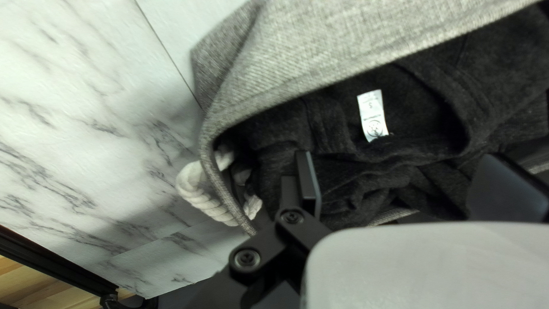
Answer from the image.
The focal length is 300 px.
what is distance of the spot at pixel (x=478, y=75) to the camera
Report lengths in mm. The camera is 207 mm from the spot at pixel (x=478, y=75).
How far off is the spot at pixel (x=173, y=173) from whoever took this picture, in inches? Looks like 13.7 in.
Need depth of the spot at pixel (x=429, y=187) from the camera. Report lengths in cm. Looks like 25.8 cm.
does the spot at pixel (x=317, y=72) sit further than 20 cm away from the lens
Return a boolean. False
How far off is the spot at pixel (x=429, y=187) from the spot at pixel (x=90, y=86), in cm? Around 30.4 cm.
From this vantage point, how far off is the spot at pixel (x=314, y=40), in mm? Roughly 176 mm.
